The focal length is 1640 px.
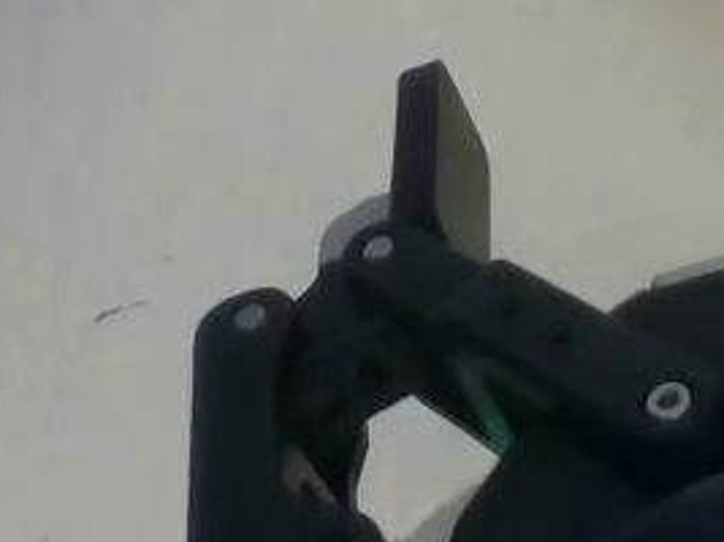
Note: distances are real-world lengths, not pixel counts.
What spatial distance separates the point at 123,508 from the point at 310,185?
0.534ft

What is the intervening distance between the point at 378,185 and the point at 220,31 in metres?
0.068

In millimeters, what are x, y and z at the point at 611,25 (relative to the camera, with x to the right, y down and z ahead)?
(58, -57, 378)

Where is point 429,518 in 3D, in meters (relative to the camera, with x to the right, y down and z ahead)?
(0.023, 0.083, 0.552)

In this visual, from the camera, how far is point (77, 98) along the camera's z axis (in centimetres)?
37.5

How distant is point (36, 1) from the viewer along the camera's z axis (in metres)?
0.350

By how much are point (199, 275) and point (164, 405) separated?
2.51 inches

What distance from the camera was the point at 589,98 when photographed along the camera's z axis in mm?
399

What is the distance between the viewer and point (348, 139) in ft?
1.308

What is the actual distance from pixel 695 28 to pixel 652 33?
11mm

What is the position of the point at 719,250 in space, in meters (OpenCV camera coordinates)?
(0.101, -0.006, 0.460)

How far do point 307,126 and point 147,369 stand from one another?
107mm

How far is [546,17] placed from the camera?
37.4cm

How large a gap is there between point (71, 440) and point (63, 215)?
0.105 meters

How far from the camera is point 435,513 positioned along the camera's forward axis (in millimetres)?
557

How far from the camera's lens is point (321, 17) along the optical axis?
364 millimetres

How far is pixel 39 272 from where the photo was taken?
1.392 feet

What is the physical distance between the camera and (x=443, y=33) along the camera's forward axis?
0.373 m
